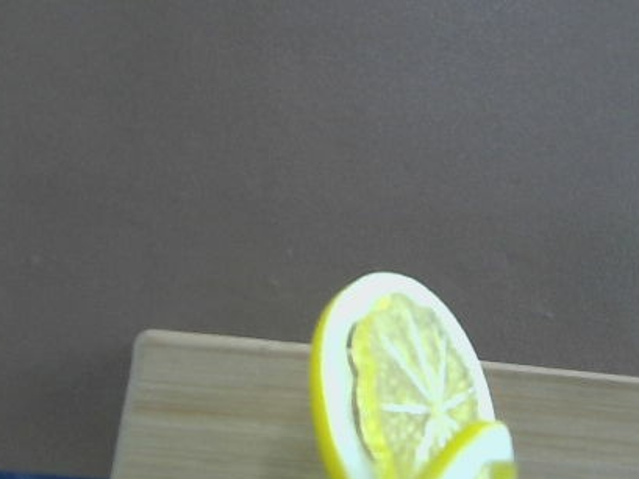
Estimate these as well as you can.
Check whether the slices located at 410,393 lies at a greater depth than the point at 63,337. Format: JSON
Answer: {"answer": false}
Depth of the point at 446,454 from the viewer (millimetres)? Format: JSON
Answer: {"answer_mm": 142}
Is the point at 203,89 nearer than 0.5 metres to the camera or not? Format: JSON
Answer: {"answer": true}
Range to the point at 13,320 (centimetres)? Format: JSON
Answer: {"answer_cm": 19.6}
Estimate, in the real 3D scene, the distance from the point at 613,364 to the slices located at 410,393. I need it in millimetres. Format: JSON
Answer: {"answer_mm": 73}
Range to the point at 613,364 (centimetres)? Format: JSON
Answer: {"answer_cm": 19.4}
